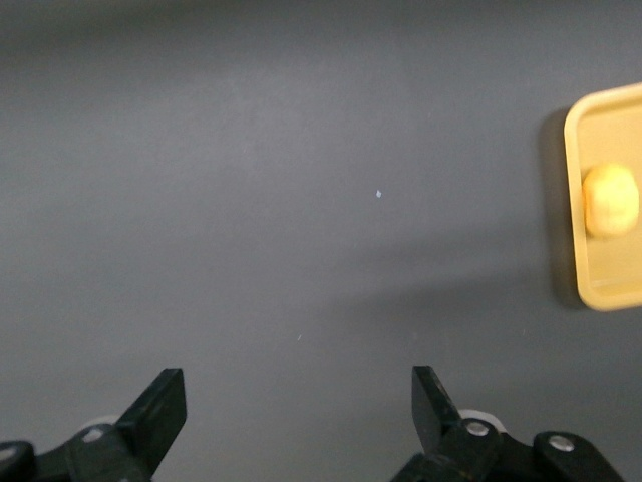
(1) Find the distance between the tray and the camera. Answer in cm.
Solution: 50.2 cm.
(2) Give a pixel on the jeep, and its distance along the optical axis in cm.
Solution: No jeep in this image.
